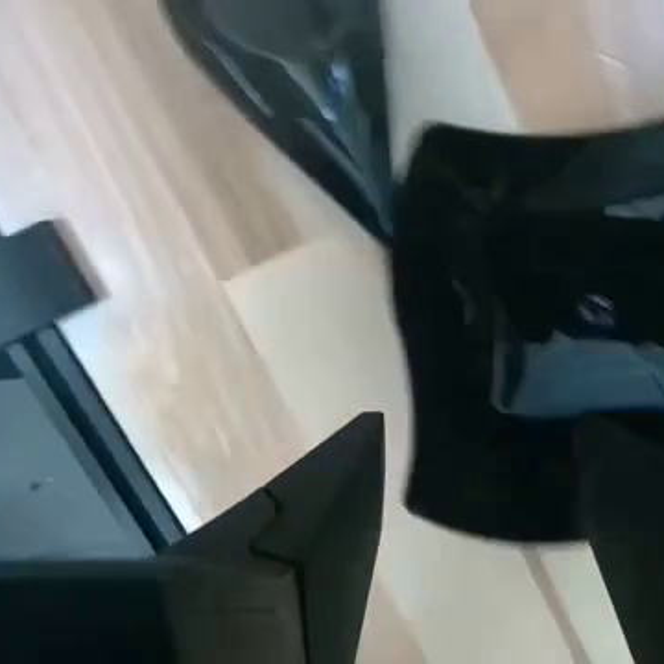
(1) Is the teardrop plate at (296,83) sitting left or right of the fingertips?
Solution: Left
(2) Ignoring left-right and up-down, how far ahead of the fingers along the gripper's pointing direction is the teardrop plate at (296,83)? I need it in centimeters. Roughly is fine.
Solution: Around 4 cm
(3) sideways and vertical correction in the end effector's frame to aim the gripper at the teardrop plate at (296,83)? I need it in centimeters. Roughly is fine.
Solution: Left 4 cm, then up 6 cm
